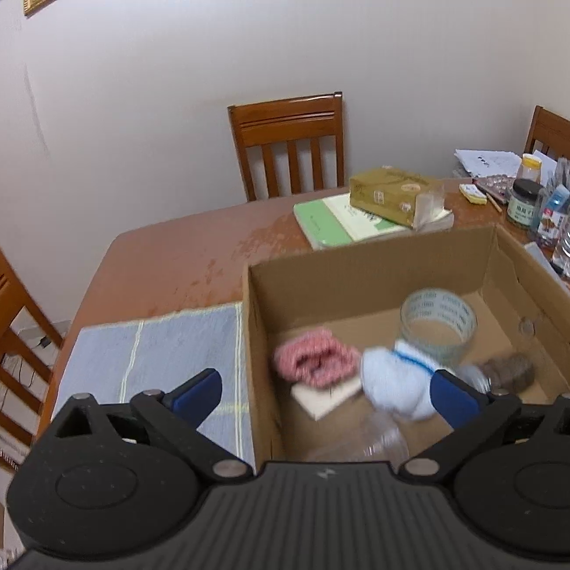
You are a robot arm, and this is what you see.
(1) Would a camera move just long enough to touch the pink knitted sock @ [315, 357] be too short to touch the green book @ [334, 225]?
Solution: yes
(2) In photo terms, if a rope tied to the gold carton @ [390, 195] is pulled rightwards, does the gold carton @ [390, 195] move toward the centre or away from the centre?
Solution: away from the centre
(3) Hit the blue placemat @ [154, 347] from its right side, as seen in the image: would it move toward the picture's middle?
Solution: no
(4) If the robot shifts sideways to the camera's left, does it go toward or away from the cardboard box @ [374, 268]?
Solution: away from
